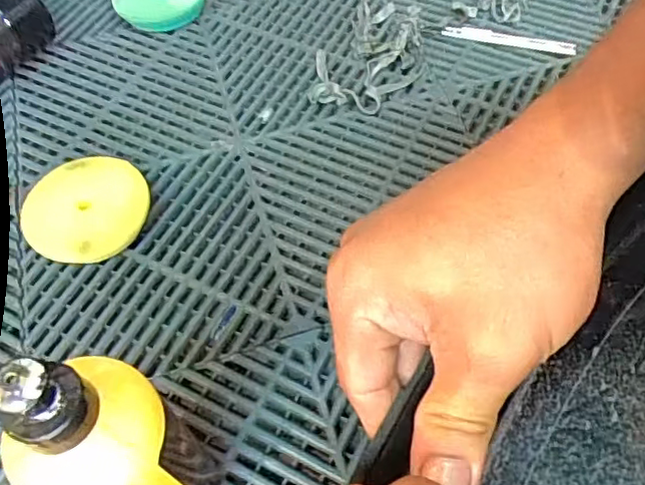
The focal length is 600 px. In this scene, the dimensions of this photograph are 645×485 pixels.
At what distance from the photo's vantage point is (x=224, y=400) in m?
0.42

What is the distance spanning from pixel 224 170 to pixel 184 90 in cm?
11.2

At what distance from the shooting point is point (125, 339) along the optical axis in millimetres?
451

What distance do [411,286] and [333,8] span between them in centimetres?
53.1

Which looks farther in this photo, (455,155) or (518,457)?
(455,155)

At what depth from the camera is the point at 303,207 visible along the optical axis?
506 millimetres

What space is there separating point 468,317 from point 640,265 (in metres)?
0.12

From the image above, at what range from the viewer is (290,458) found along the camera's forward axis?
15.68 inches

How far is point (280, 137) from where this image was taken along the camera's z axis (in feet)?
1.80

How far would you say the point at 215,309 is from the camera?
458 millimetres

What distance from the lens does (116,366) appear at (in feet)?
0.88

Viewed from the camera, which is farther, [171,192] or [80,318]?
[171,192]

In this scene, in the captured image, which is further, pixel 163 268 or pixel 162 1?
pixel 162 1

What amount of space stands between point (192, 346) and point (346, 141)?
0.23 meters

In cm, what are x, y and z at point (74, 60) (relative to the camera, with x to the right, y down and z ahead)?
(-25.5, -18.7, 61.6)

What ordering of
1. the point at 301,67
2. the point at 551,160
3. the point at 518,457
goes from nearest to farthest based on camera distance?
the point at 551,160, the point at 518,457, the point at 301,67

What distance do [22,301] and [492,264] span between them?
1.340ft

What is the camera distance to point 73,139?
0.56m

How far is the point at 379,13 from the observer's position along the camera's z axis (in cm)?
62.8

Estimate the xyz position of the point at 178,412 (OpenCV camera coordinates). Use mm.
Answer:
(-100, 118, 415)

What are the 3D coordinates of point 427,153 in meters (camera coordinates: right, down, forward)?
(0.093, -0.078, 0.530)

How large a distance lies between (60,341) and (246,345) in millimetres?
142

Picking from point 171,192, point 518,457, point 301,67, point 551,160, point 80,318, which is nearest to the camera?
point 551,160
